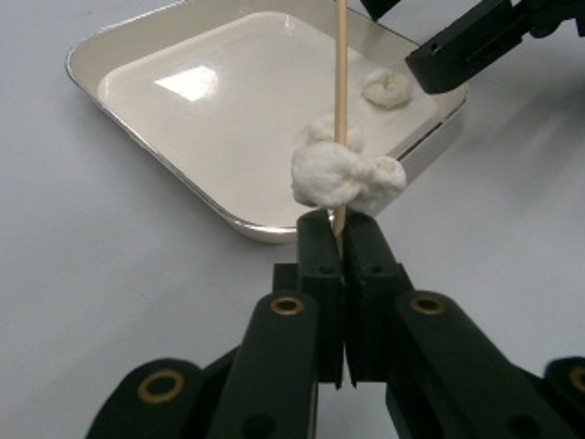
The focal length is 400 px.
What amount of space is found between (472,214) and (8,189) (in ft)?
0.621

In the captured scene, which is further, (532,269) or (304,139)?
(304,139)

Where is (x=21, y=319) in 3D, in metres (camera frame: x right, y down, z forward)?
(-0.086, 0.032, 0.125)

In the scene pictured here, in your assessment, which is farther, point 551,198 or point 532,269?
point 551,198

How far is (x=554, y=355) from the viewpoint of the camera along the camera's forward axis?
0.136 m

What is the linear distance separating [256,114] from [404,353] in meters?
0.152

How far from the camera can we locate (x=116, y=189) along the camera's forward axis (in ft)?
0.521

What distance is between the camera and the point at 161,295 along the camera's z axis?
134mm

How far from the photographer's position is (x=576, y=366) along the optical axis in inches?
2.20

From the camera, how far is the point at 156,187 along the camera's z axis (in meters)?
0.161

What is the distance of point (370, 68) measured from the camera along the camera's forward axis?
22.4 centimetres

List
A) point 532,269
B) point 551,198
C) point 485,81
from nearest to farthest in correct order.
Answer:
point 532,269, point 551,198, point 485,81

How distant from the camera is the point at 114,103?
186mm

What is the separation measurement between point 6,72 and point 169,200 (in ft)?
0.390

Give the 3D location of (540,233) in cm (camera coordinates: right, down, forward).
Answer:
(10.5, 0.6, 16.8)

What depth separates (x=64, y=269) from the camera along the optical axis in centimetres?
13.6

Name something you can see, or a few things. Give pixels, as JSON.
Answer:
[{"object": "stick", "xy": [340, 63]}]

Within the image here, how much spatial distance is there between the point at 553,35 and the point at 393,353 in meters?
0.307
